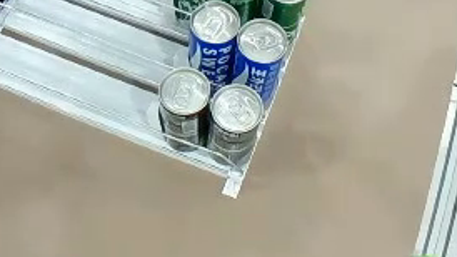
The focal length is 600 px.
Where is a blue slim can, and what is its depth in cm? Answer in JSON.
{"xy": [262, 39], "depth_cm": 60.4}
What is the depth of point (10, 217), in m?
0.637
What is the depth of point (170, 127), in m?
0.622
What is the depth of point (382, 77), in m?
0.765
